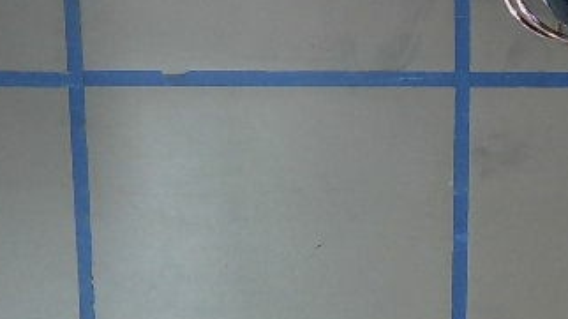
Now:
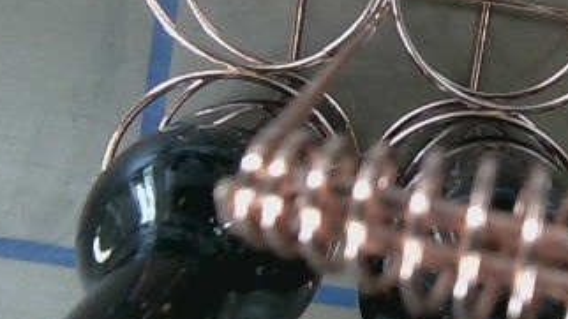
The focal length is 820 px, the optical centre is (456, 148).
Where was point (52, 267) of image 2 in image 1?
[403, 88]
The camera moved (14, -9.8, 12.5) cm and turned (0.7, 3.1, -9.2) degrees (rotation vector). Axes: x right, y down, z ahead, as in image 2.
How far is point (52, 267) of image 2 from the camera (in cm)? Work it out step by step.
Match in image 1: (403, 88)
Lens distortion: small
Corrected for the turn = (403, 88) rotated by (-0.7, -3.1, 9.2) degrees = (368, 86)
Shift in x = 368 - 52 = 316 px
Pixels from centre = 368 - 456 = -88 px
Depth = (focal length * move right - pixels from centre * move ahead) / shift = (820 * 14 - (-88) * 12.5) / 316 = (11480 - (-1100)) / 316 = 12580 / 316 = 39.8 cm
